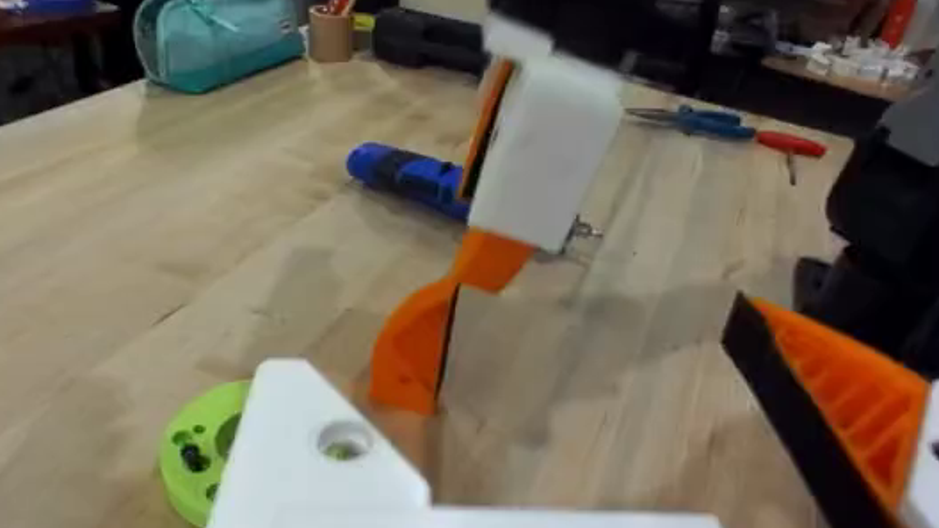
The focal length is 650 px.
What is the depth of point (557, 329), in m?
0.455
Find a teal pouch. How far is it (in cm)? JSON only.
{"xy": [214, 31], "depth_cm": 72.3}
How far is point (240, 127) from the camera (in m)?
0.667
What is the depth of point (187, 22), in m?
0.700
